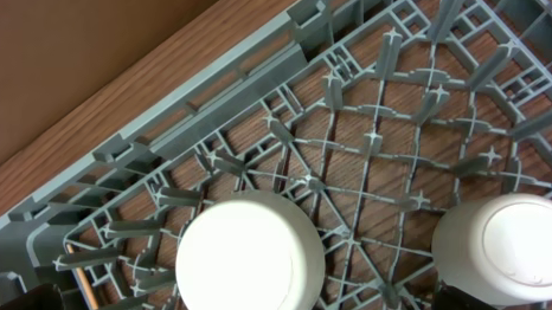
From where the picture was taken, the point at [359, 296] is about 33 cm away.
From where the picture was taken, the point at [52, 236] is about 36 cm away.
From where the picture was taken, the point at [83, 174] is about 31 cm away.
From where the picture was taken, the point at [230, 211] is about 28 cm away.
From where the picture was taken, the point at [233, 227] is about 28 cm away.
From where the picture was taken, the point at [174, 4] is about 39 cm away.
